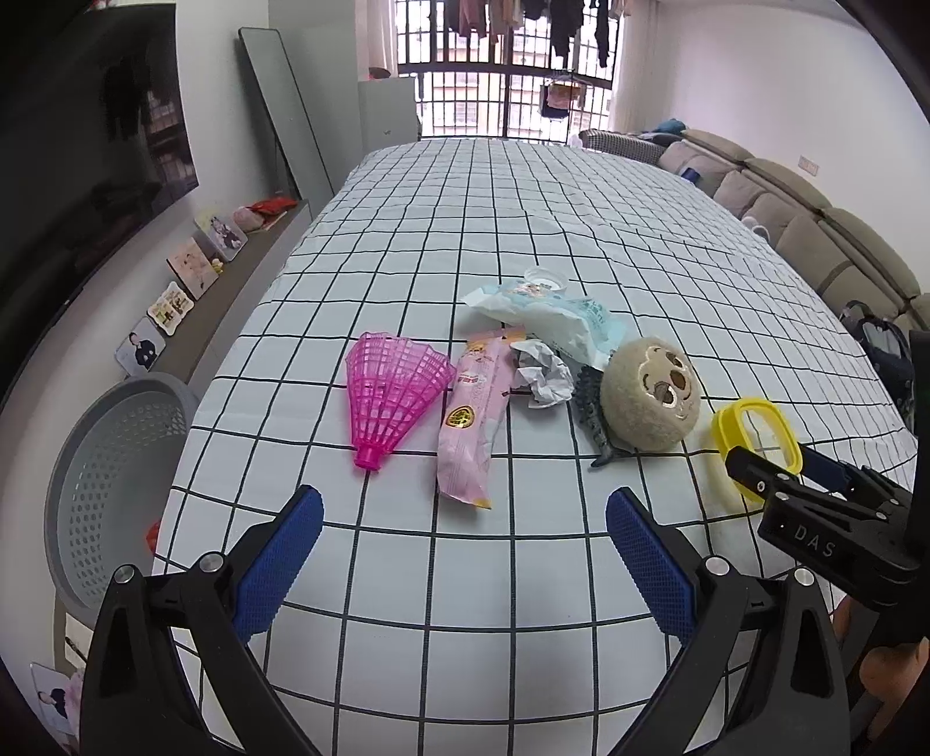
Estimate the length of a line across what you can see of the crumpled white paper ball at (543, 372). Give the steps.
Actual size ≈ 3.8 cm
Opposite edges: (541, 342), (546, 407)
Size in the image = √((546 − 541)² + (407 − 342)²) = 65 px
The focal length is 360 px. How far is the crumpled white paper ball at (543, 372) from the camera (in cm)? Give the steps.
Depth = focal length × actual size ÷ size in the image = 360 × 3.8 ÷ 65 = 21.0 cm
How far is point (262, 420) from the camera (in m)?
0.20
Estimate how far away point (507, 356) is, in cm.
22.2
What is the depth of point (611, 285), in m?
0.31
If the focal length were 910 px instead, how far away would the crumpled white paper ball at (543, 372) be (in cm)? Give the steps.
Depth = focal length × actual size ÷ size in the image = 910 × 3.8 ÷ 65 = 53.2 cm
